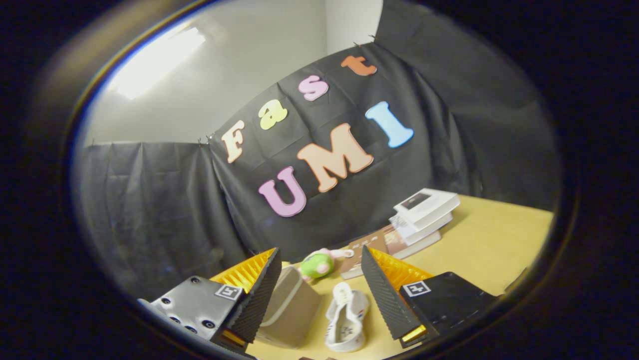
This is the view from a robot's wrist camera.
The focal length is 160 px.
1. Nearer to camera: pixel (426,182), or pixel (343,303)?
Depth-wise, of pixel (426,182) and pixel (343,303), the nearer is pixel (343,303).
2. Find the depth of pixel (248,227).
From the lens, pixel (248,227) is about 1.126 meters away.
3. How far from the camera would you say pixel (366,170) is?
The camera depth at pixel (366,170) is 0.890 meters.
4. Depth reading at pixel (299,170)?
The depth of pixel (299,170) is 1.019 meters.
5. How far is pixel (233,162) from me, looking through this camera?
Seen from the camera, pixel (233,162) lies at a depth of 1.174 meters.
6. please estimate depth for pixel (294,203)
From where the picture was taken, pixel (294,203) is about 1.053 meters away.
